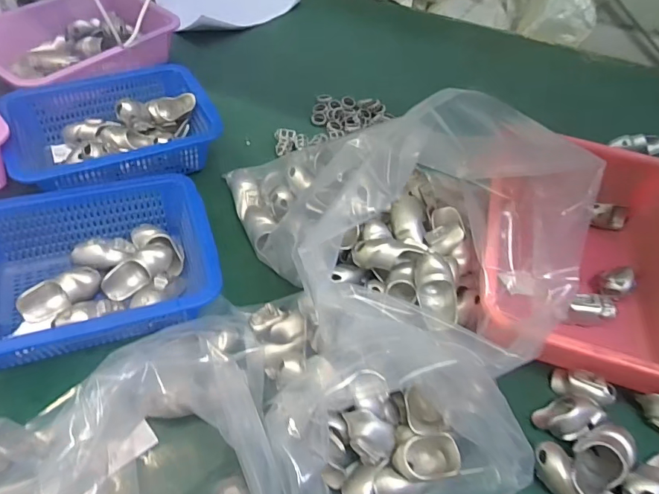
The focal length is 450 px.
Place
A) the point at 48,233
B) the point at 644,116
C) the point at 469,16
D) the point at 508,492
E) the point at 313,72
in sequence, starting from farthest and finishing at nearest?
the point at 469,16 → the point at 644,116 → the point at 313,72 → the point at 48,233 → the point at 508,492

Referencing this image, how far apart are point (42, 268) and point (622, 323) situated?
70.7 cm

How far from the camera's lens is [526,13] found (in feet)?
5.107

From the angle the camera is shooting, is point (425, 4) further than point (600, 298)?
Yes

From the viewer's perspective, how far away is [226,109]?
769 millimetres

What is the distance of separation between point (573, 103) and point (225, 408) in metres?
1.057

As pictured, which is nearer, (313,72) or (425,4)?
(313,72)

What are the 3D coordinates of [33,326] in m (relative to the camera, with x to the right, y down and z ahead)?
(-0.316, 0.085, 0.465)

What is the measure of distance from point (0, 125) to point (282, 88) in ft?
1.681

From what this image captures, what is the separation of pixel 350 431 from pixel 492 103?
30.4cm

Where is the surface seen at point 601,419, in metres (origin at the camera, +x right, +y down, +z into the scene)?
(0.267, 0.170, 0.461)

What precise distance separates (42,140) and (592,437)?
763 millimetres

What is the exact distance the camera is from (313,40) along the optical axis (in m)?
0.949

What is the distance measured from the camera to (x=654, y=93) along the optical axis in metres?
0.990

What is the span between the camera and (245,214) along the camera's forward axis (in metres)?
0.583

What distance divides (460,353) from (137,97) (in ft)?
1.917

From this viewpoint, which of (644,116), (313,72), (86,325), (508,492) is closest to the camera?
(508,492)

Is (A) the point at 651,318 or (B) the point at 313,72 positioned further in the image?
(B) the point at 313,72

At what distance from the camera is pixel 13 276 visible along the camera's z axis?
50.0 cm

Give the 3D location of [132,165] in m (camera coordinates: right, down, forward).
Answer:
(-0.258, -0.106, 0.577)

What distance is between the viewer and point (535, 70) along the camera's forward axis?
1051mm

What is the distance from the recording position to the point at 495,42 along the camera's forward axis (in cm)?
98.8

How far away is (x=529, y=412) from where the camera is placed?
47.7 centimetres
